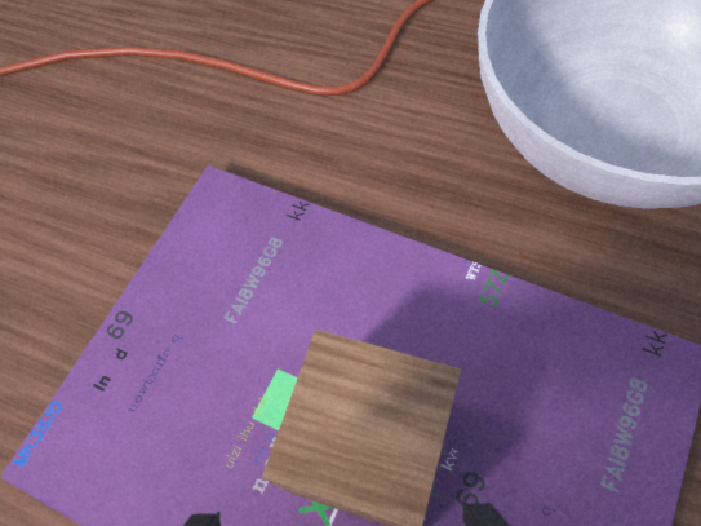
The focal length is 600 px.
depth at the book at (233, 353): 24.1 cm.
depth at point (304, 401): 18.2 cm.
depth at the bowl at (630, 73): 29.2 cm.
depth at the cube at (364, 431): 17.6 cm.
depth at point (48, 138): 31.4 cm.
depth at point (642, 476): 20.8 cm.
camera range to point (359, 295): 24.7 cm.
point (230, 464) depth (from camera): 22.2 cm.
